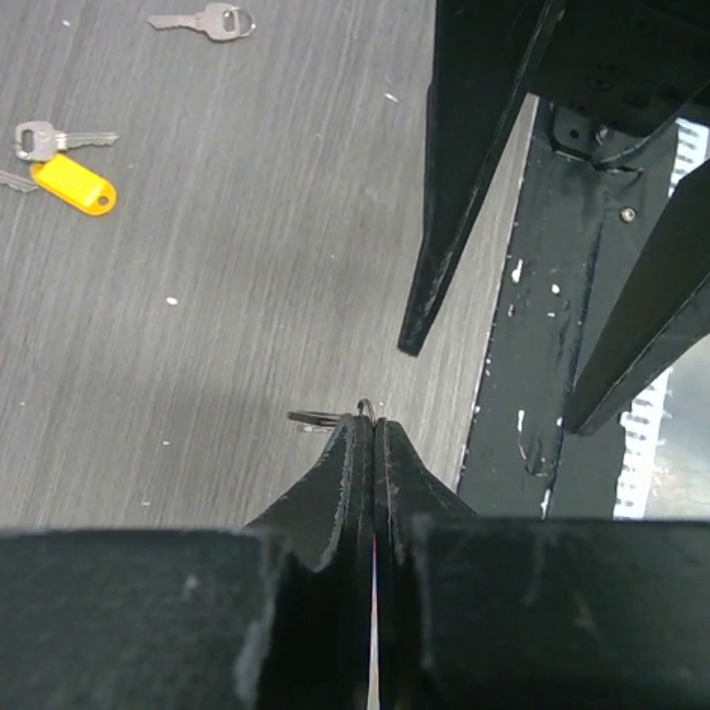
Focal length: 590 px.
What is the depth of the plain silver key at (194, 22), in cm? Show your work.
Real size: about 6.1 cm
Opposite edges: (149, 22), (254, 22)
Apparent size = 254 - 149 = 105 px
Depth = focal length * real size / apparent size = 590 * 6.1 / 105 = 34.3 cm
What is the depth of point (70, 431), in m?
0.320
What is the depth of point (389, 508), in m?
0.085
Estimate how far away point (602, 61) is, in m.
0.131
